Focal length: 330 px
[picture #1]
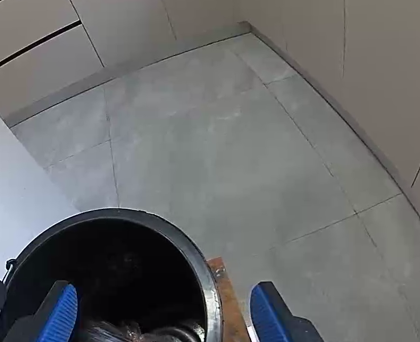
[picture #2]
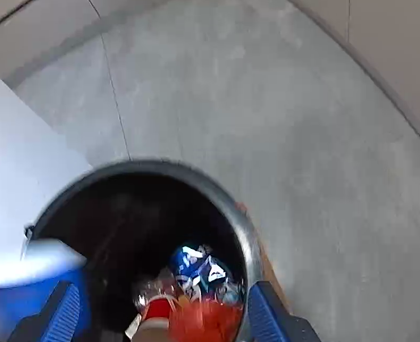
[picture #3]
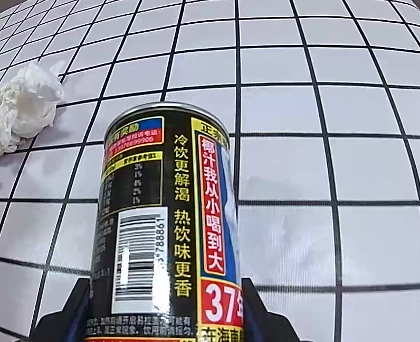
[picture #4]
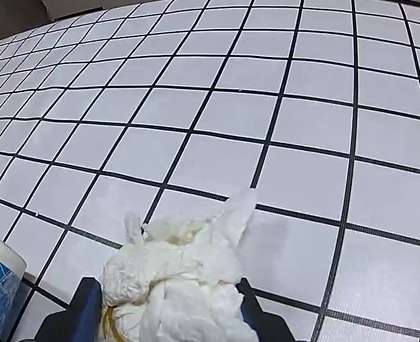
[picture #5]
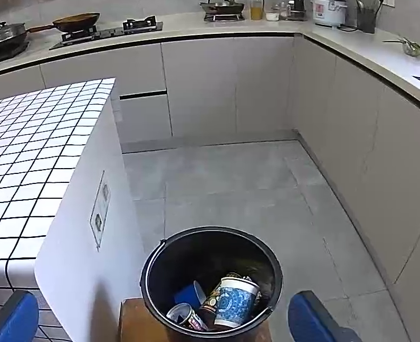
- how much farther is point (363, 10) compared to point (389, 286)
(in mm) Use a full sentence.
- The depth offset of point (363, 10) relative to point (389, 286) is 675 millimeters.
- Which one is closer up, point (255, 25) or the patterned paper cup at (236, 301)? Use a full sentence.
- Looking at point (255, 25) and the patterned paper cup at (236, 301), the camera sits closer to the patterned paper cup at (236, 301).
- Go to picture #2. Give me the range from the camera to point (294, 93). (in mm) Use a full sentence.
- Along the camera's viewing axis, point (294, 93) is 1172 millimeters out.
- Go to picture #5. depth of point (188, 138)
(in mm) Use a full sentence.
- Point (188, 138) is at a depth of 2262 millimeters.
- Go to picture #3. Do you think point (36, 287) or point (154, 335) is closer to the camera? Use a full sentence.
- Comparing point (36, 287) with point (154, 335), the nearer to the camera is point (154, 335).
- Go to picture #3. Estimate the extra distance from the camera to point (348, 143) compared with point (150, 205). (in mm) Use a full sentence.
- Point (348, 143) is more remote from the camera than point (150, 205) by 67 millimeters.
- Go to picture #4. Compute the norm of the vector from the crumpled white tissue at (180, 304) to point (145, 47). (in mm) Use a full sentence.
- The straight-line distance between the crumpled white tissue at (180, 304) and point (145, 47) is 224 millimeters.
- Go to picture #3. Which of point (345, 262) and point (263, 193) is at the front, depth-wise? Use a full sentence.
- Checking point (345, 262) against point (263, 193), the one with less depth is point (345, 262).
